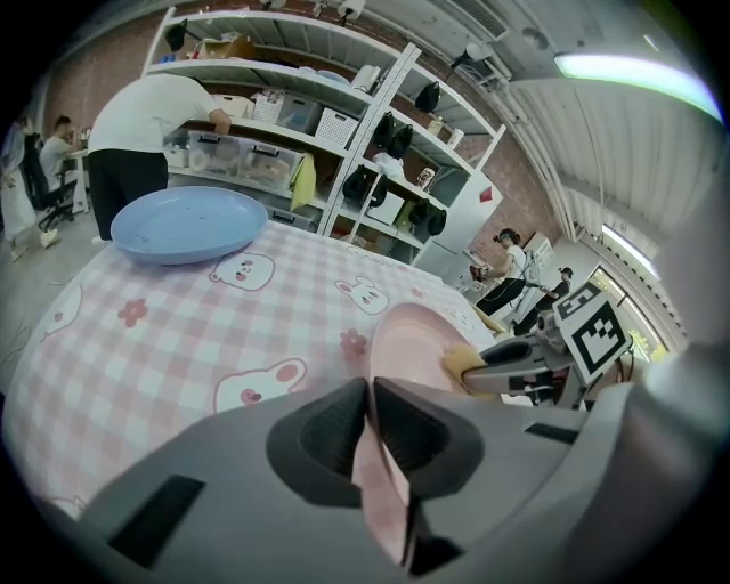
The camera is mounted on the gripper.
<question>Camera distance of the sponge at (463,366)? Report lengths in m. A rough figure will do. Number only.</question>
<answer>0.19</answer>
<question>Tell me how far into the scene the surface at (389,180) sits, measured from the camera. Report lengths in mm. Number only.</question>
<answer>1196</answer>
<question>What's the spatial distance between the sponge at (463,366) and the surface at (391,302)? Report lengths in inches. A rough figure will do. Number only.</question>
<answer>6</answer>
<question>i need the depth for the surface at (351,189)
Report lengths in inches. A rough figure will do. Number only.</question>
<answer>47</answer>
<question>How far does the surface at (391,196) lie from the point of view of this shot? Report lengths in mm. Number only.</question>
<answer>1316</answer>
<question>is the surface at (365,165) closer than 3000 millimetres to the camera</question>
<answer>yep</answer>
